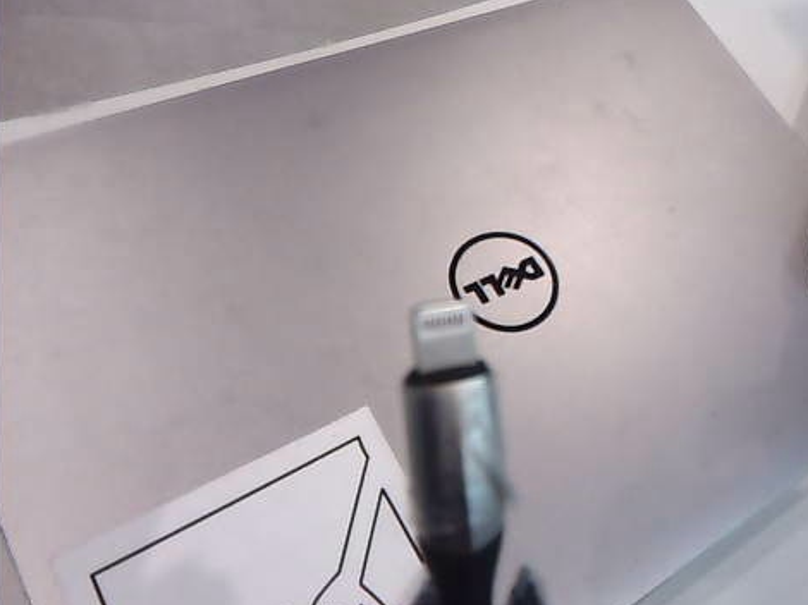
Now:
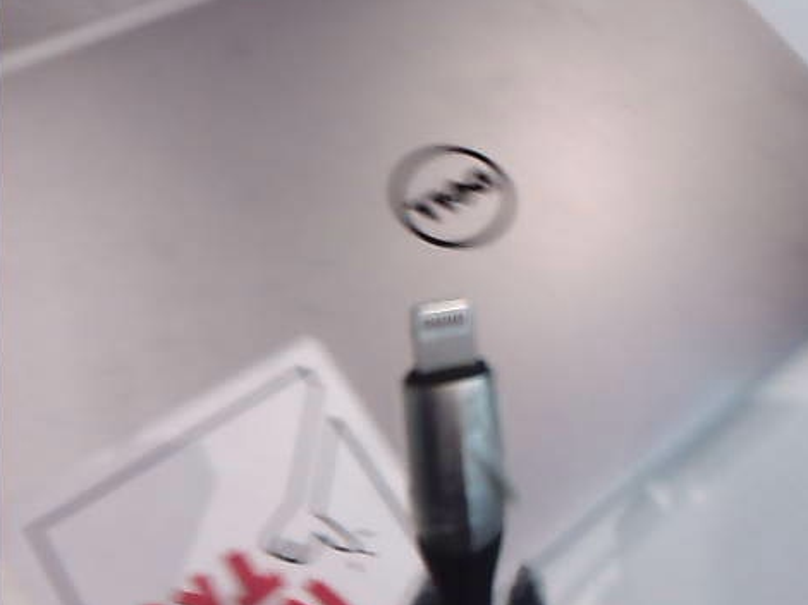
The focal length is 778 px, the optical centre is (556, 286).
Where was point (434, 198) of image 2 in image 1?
[486, 281]
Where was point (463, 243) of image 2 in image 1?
[509, 326]
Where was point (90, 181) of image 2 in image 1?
[167, 239]
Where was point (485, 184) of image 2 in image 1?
[534, 272]
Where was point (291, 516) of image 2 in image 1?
[339, 587]
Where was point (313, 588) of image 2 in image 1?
out of view
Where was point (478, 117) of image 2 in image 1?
[531, 206]
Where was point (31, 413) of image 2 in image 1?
[96, 464]
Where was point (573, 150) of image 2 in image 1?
[615, 245]
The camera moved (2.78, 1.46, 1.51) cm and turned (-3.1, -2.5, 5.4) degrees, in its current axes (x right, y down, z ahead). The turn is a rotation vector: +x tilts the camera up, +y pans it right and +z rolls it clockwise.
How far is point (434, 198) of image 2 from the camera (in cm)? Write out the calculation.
In image 1: (486, 281)
Lens distortion: small
Without the rotation = (486, 281) rotated by (3.1, 2.5, -5.4) degrees = (518, 244)
Parallax in x = 518 - 434 = 84 px
Pixels from centre = 518 - 556 = -38 px
Depth = (focal length × move right - pixels from centre × move ahead) / parallax = (778 × 2.78 - (-38) × 1.51) / 84 = (2162.84 - (-57.38)) / 84 = 2220.22 / 84 = 26.4 cm
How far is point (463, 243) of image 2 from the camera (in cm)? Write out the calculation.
In image 1: (509, 326)
Lens distortion: small
Without the rotation = (509, 326) rotated by (3.1, 2.5, -5.4) degrees = (545, 287)
Parallax in x = 545 - 463 = 82 px
Pixels from centre = 545 - 556 = -11 px
Depth = (focal length × move right - pixels from centre × move ahead) / parallax = (778 × 2.78 - (-11) × 1.51) / 82 = (2162.84 - (-16.61)) / 82 = 2179.45 / 82 = 26.6 cm
